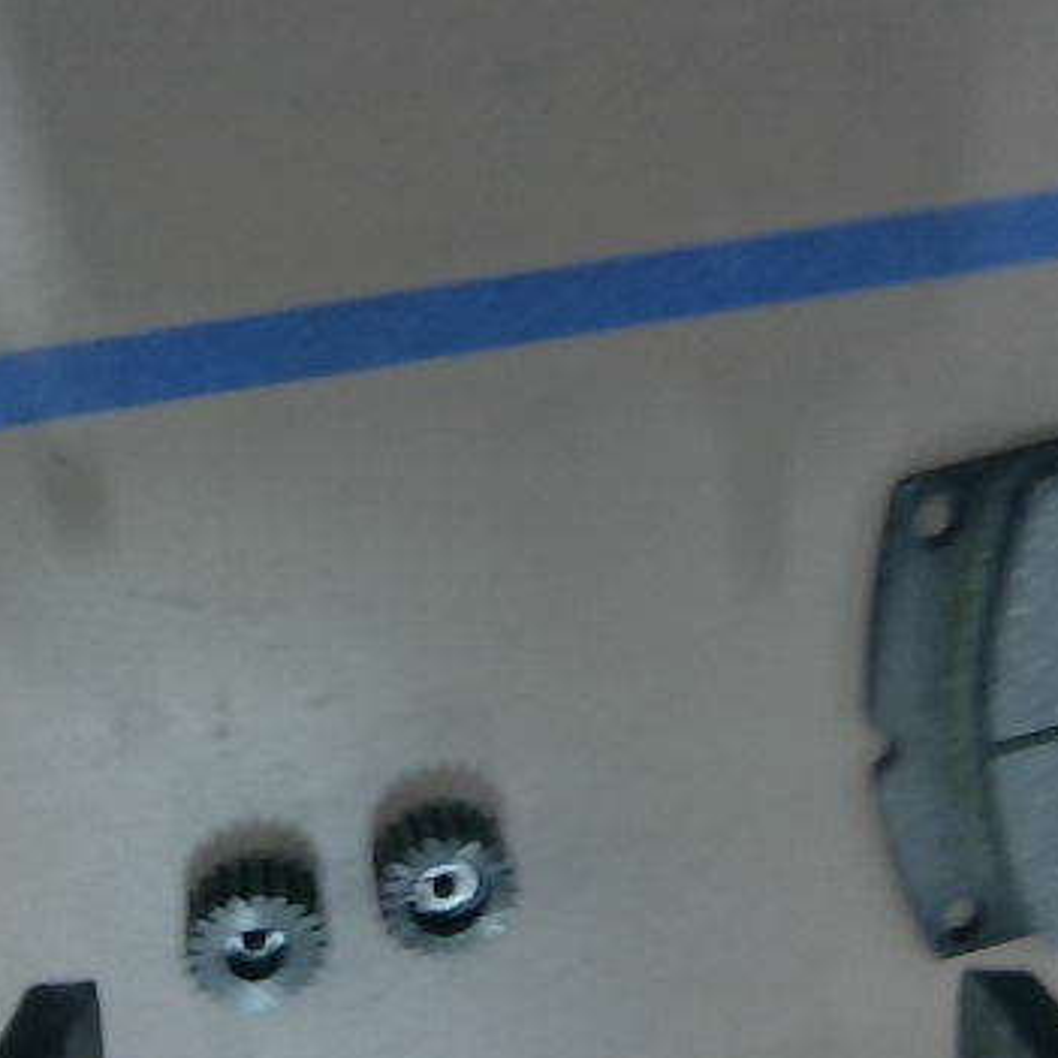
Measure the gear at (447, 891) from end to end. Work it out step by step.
Actual span: about 2.2 cm
Edge pixels: (420, 810), (465, 944)
Apparent span = sqrt((465 - 420)^2 + (944 - 810)^2) = 141 px
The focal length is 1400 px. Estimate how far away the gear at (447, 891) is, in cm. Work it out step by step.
Depth = focal length * actual span / apparent span = 1400 * 2.2 / 141 = 21.8 cm
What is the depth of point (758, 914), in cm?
23.5
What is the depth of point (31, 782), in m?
0.205
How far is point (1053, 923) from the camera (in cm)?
23.3
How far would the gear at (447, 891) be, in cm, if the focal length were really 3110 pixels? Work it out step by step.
Depth = focal length * actual span / apparent span = 3110 * 2.2 / 141 = 48.5 cm
